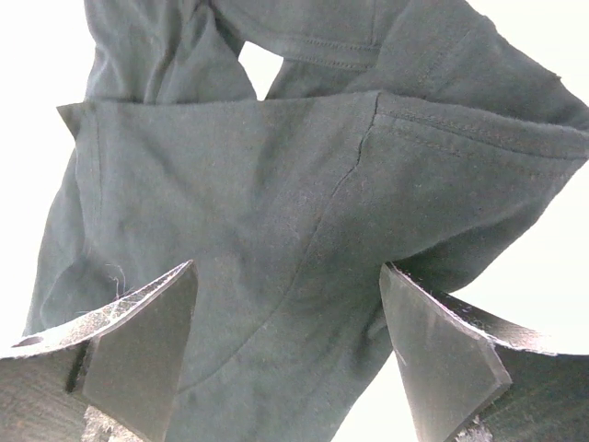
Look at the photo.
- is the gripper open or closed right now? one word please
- open
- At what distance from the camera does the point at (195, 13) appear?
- about 182 millimeters
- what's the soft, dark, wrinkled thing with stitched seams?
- a piece of fabric, maybe clothing
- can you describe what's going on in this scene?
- a dark grey piece of fabric with visible seams lies crumpled and folded on a plain white surface. two gripper fingers reach in from the bottom corners, spread apart over the fabric.
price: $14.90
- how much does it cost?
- $14.90
